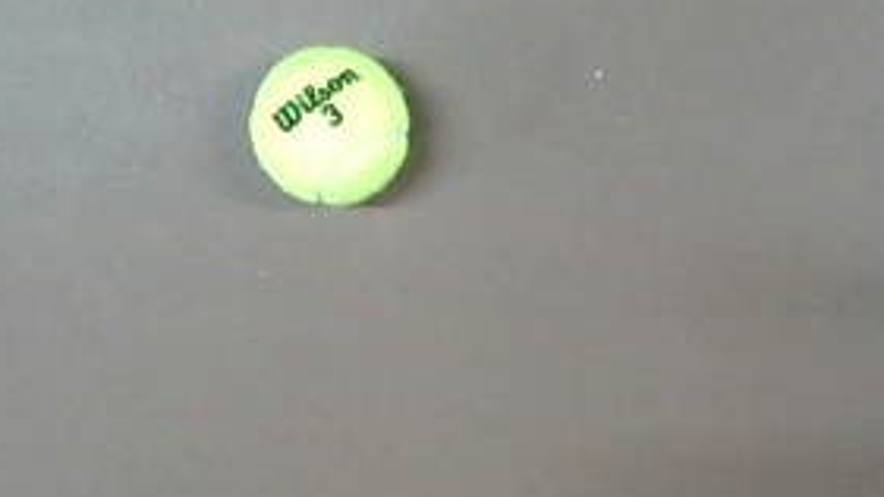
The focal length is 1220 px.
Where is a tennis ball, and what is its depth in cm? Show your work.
Location: (331, 124)
Edge pixels: (250, 125), (407, 125)
Span in the image = 407 - 250 = 157 px
True span ≈ 6.7 cm
Depth = focal length * true span / span in the image = 1220 * 6.7 / 157 = 52.1 cm
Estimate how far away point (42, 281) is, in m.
0.585
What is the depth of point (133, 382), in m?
0.595
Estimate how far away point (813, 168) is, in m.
0.573
